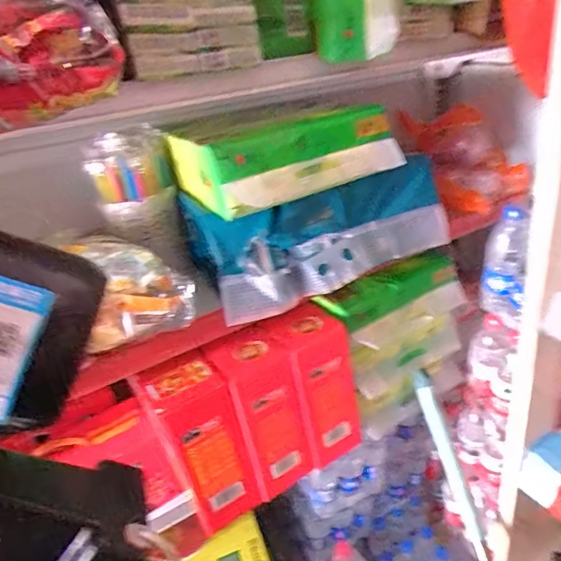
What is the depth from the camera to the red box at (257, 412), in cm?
79.2
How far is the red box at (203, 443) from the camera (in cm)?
75.2
